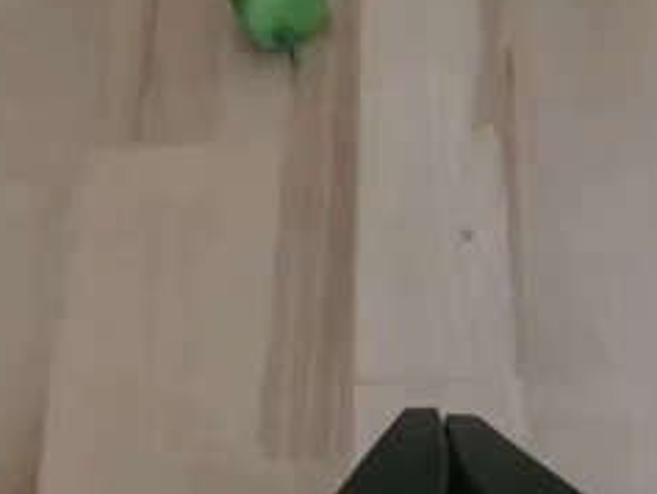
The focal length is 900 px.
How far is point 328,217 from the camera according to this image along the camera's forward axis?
0.892ft

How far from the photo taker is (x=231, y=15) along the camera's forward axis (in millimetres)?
306

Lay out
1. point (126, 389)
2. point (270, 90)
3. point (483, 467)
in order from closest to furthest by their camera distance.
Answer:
point (483, 467) → point (126, 389) → point (270, 90)

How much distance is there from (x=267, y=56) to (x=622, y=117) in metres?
0.114

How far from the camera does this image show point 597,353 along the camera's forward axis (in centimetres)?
23.9

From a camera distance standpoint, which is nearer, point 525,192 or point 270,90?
point 525,192

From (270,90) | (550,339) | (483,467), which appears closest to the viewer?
(483,467)

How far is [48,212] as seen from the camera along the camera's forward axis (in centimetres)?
29.6

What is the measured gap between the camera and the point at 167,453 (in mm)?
258

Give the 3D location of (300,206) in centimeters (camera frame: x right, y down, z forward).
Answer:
(-0.8, -1.2, 27.5)

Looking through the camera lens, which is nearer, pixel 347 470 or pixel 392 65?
pixel 347 470

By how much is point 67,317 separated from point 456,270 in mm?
120

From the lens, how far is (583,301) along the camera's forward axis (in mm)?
245

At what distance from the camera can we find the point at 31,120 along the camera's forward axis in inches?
12.23

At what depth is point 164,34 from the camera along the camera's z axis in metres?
0.310

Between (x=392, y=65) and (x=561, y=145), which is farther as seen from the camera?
(x=392, y=65)

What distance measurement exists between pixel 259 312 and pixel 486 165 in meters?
0.080

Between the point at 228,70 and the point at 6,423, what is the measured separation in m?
0.130

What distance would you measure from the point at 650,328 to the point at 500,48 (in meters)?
0.098

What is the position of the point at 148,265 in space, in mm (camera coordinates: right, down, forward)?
(-55, 6, 281)

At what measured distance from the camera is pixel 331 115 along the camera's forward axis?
0.284m

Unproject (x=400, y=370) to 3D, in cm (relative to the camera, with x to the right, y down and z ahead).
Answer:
(2.0, 3.5, 25.0)

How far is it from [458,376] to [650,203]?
2.84 inches
